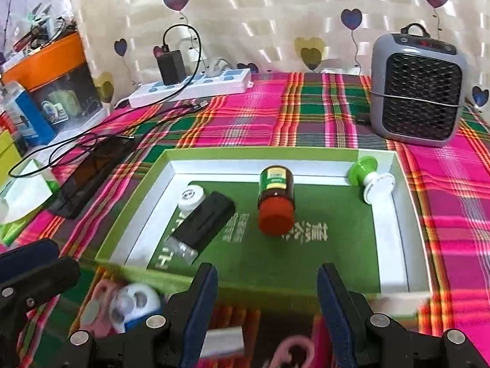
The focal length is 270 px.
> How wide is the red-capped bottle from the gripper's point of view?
Just about 28 millimeters.
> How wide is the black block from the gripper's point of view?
Just about 28 millimeters.
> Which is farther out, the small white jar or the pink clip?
The small white jar, I'd say.
